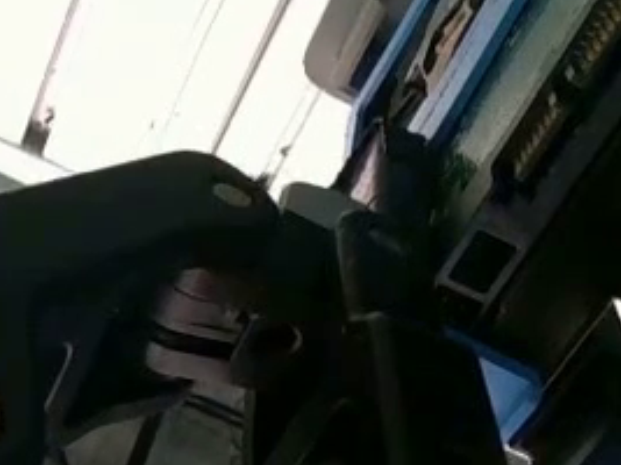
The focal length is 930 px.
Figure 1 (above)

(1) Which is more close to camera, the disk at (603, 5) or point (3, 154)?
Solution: the disk at (603, 5)
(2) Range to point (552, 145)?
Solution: 11 cm
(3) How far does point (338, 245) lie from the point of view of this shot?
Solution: 11 cm
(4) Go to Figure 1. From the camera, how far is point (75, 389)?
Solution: 10 cm
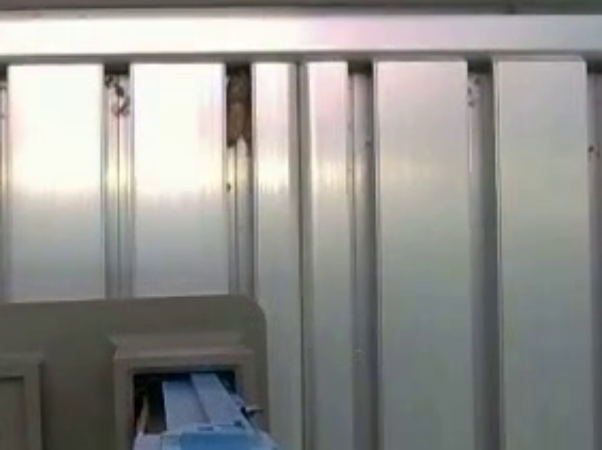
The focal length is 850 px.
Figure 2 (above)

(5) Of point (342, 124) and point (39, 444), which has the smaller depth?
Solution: point (39, 444)
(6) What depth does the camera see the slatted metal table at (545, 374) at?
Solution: 30 cm
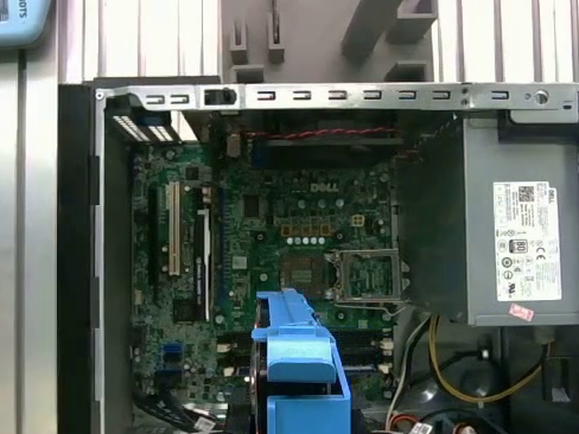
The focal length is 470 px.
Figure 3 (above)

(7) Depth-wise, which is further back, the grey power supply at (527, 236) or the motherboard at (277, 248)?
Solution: the motherboard
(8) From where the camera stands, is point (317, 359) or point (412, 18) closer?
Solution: point (317, 359)
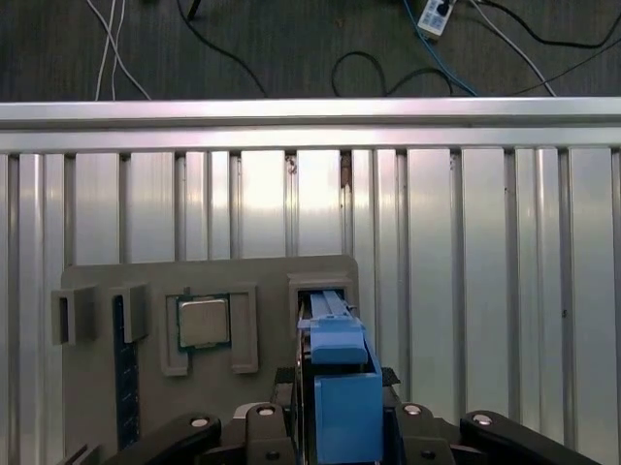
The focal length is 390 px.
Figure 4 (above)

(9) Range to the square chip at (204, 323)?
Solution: 26 cm
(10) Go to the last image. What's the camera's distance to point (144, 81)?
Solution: 113 cm
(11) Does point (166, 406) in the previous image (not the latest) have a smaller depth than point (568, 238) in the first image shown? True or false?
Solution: false
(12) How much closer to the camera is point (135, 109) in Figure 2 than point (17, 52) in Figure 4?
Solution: 86 cm
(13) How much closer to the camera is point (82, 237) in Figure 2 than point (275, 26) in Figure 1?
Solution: 6 cm
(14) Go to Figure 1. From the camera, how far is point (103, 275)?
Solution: 9 cm
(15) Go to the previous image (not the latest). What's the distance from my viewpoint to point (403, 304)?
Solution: 46 cm
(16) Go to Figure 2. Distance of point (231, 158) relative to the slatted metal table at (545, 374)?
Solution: 13 cm
